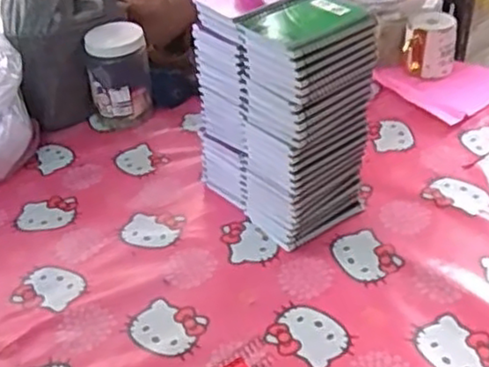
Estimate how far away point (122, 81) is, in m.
1.099
